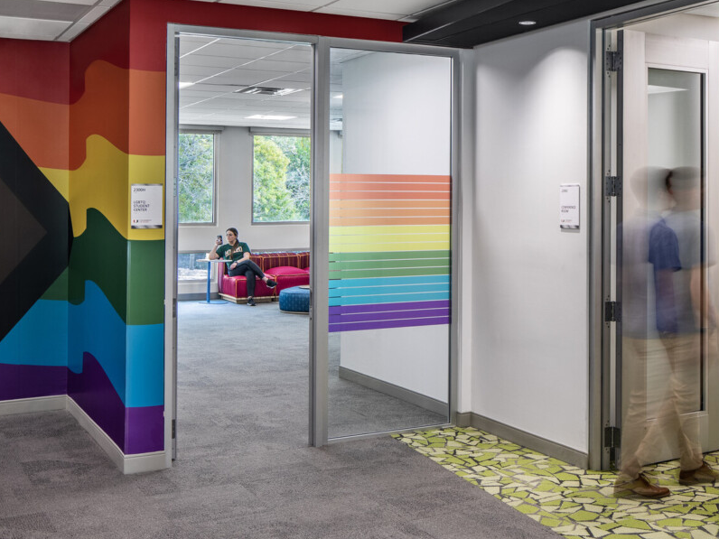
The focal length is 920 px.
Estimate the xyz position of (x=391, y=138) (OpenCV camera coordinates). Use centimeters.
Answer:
(20, -79, 555)

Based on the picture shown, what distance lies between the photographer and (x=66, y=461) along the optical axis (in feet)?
16.6

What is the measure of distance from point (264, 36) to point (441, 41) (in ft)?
3.38

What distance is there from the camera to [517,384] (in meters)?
5.25

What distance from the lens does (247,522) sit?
4.07m

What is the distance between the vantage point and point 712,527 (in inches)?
153

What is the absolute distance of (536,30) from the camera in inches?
195

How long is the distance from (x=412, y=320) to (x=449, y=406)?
61 centimetres

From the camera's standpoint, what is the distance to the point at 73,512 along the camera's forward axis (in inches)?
167

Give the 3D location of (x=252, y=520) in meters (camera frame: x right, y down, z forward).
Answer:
(-0.47, 1.11, 4.09)

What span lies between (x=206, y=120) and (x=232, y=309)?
2900 mm

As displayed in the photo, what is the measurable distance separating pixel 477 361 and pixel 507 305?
1.62 feet

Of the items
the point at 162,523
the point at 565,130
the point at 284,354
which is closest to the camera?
the point at 162,523

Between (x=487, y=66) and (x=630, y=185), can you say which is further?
(x=487, y=66)

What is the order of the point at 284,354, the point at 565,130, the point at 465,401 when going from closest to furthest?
the point at 565,130
the point at 465,401
the point at 284,354

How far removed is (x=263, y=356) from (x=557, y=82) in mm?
4454

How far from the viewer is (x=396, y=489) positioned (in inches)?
176

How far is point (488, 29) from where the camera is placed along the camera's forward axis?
4.91 metres

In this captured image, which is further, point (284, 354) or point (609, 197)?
point (284, 354)

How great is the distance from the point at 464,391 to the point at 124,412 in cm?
203

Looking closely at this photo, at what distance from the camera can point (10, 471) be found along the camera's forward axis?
4878 mm

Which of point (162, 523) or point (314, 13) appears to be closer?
point (162, 523)

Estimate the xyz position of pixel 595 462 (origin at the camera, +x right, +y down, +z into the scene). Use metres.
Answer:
(1.23, 1.00, 4.74)
